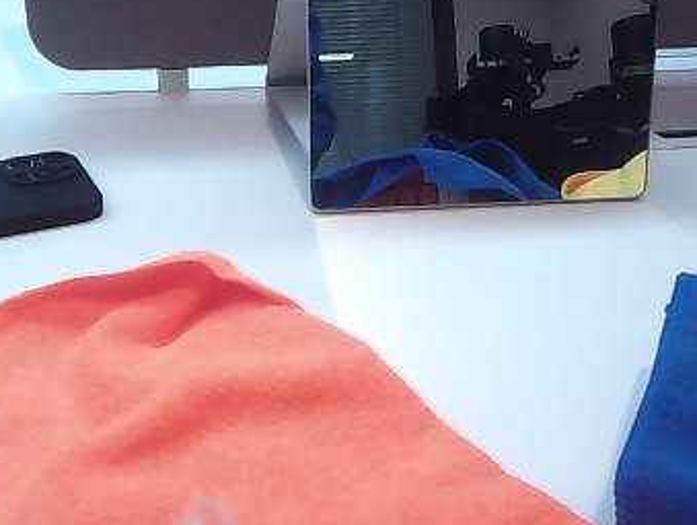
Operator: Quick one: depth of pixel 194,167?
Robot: 571 millimeters
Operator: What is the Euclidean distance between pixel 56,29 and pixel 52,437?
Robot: 395 millimeters
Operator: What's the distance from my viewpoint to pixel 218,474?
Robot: 315 millimeters
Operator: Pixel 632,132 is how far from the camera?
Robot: 548 millimeters
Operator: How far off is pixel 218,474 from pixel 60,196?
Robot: 247 millimeters
